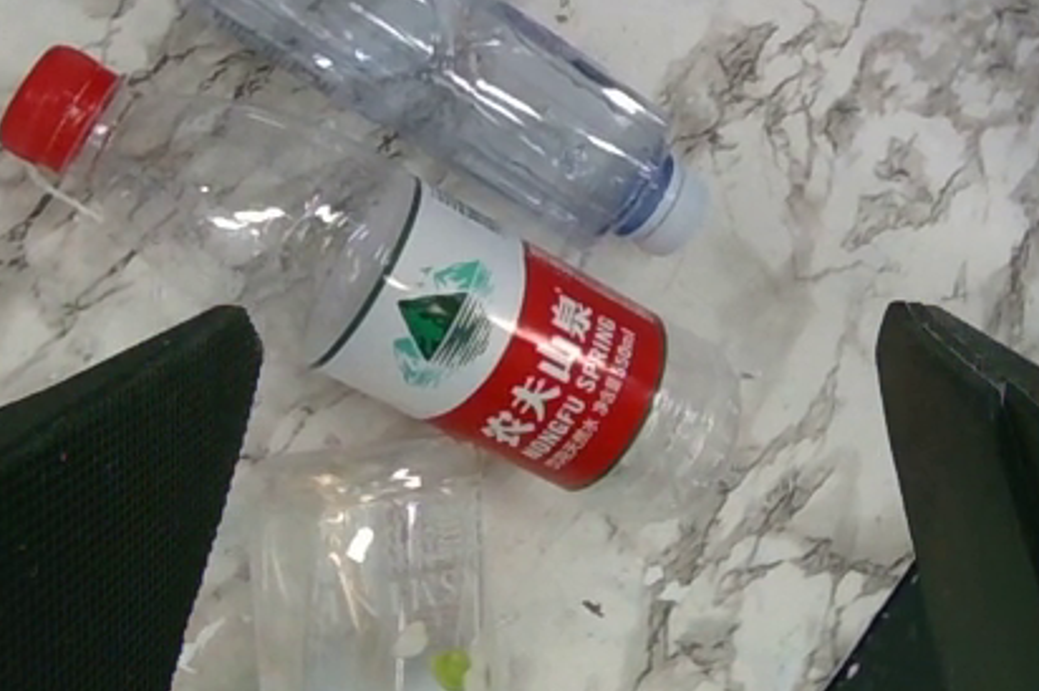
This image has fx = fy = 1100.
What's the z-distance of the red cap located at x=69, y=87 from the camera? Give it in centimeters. Estimated at 28.1 centimeters.
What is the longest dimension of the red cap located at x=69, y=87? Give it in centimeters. It's about 3.1 centimeters long.
